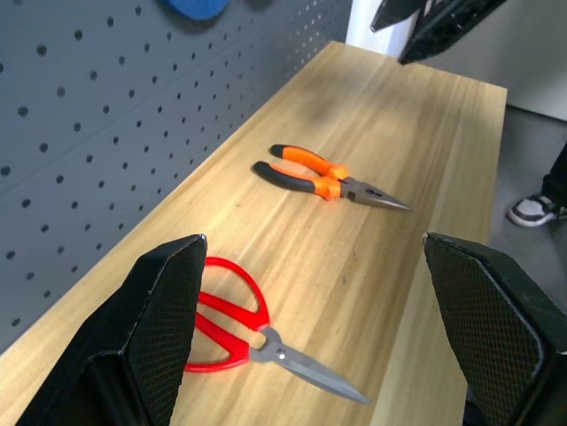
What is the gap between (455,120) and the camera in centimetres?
45.2

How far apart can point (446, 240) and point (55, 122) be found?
0.726ft

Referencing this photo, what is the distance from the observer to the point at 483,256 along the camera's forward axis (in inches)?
3.09

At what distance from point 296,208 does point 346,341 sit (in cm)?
13.2

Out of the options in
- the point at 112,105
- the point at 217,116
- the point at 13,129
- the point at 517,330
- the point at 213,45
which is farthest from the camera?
the point at 217,116

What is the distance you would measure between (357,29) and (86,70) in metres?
0.533

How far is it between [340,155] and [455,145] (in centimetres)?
14.7

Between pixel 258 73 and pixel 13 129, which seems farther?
pixel 258 73

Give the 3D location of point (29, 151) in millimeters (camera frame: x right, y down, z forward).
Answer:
(-147, -37, 200)

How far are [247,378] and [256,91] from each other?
31.3cm

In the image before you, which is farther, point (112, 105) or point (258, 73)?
point (258, 73)

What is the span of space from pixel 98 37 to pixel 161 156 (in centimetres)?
11.1

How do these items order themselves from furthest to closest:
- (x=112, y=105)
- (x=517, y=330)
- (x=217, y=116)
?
1. (x=217, y=116)
2. (x=112, y=105)
3. (x=517, y=330)

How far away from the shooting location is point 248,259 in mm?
293

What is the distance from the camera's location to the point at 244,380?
0.231 m

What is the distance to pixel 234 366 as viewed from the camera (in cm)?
23.6

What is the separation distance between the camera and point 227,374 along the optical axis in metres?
0.233

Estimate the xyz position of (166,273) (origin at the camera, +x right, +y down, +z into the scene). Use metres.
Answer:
(-0.025, 0.013, 0.076)

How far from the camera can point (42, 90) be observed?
19.2 centimetres

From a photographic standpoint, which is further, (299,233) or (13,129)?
(299,233)

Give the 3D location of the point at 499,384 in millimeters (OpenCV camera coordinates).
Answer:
(43, 34, 68)

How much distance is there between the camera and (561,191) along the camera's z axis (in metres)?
1.093

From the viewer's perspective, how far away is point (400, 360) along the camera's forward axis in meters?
0.246
